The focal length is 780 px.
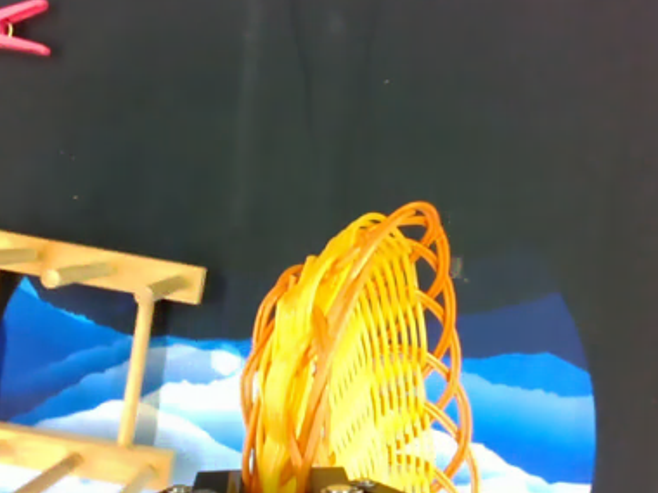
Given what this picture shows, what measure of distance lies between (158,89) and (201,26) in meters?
0.04

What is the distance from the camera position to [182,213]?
1.502 ft

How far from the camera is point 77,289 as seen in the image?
0.46m

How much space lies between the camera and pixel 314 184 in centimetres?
45.8

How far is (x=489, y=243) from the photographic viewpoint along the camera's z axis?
1.505 ft

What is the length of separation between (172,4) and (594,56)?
0.797 ft

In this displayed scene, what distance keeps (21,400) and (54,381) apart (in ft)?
0.08

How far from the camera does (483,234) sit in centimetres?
45.8

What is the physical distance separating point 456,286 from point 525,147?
8.8 cm

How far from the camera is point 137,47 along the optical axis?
458 mm

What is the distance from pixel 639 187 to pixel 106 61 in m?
0.32

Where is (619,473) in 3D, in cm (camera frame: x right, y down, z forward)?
(16.6, 13.0, 45.7)

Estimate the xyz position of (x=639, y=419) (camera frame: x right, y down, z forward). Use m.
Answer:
(0.177, 0.099, 0.458)

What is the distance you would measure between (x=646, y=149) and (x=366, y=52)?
168 millimetres

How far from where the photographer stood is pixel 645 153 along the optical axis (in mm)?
459

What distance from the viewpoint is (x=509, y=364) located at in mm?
458

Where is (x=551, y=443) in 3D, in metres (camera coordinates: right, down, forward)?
(0.128, 0.114, 0.458)

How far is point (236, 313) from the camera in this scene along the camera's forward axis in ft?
1.50
